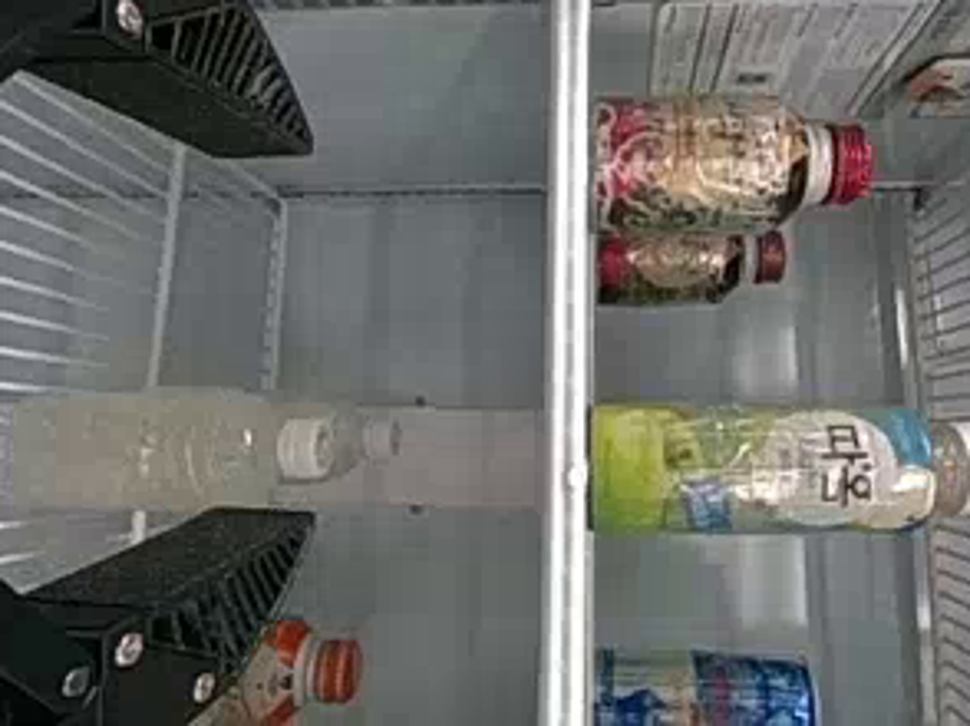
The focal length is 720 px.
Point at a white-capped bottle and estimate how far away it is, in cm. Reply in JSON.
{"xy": [186, 450], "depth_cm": 35.0}
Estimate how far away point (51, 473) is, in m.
0.350
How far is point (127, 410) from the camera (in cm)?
34.6
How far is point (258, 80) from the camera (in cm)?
15.2
